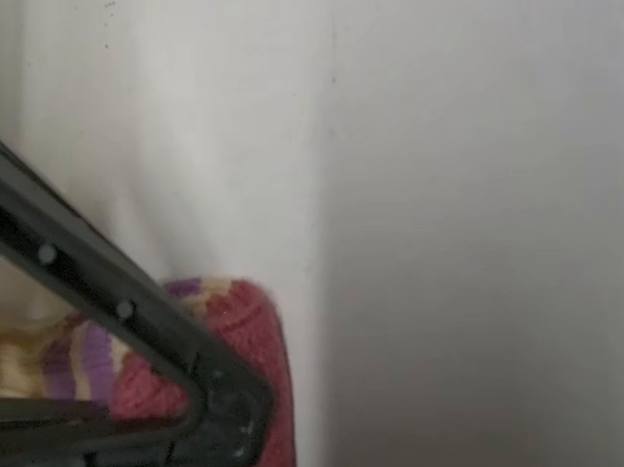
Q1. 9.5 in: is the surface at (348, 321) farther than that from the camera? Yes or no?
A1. no

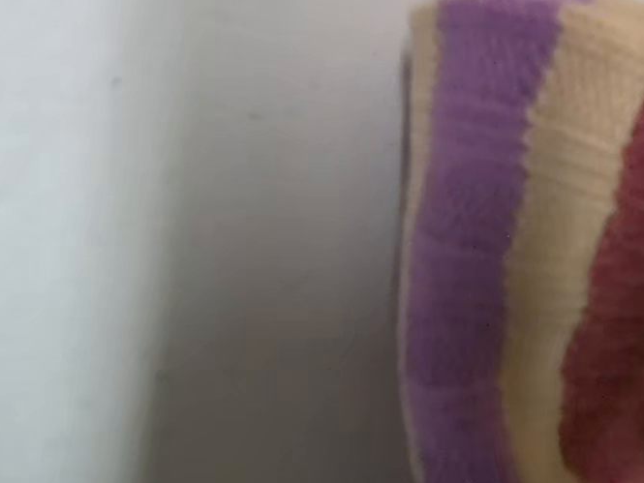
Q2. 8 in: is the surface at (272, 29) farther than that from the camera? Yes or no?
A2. no

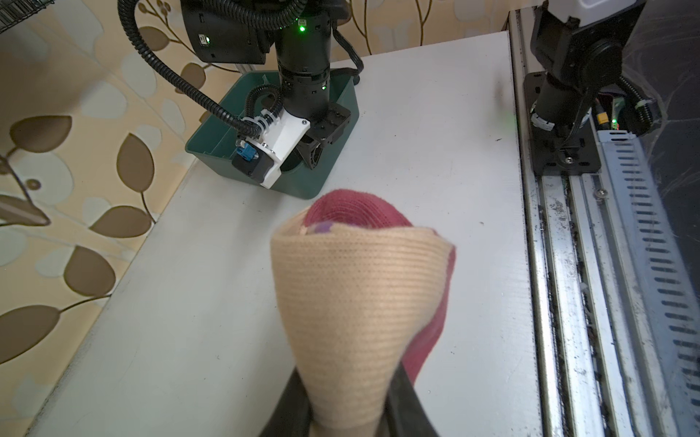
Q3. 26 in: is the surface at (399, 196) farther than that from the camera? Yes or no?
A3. no

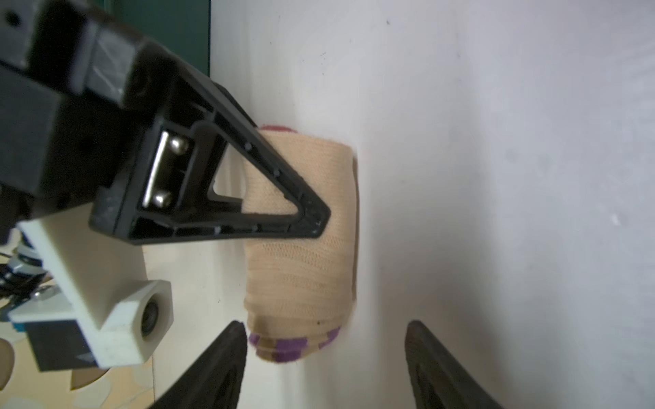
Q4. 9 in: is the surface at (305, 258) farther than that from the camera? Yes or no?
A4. no

